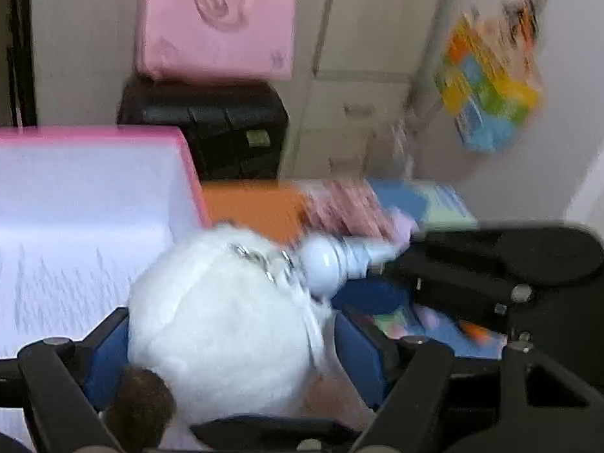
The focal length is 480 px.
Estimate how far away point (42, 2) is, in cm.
90.8
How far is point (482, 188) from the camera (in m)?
1.09
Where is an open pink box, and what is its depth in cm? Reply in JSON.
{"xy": [48, 235], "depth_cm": 43.5}
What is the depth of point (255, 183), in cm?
106.7
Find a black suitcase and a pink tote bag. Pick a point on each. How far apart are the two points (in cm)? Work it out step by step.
Black suitcase: pixel (203, 125), depth ~ 96.2 cm
Pink tote bag: pixel (219, 15), depth ~ 93.0 cm
Offset in the image plane ~ 22.8 cm
Depth offset = 96.2 - 93.0 = 3.2 cm
Total distance = sqrt(offset in the image plane**2 + depth offset**2) = sqrt(22.8**2 + 3.2**2) = 23.0 cm
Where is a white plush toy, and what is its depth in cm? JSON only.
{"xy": [229, 319], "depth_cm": 13.3}
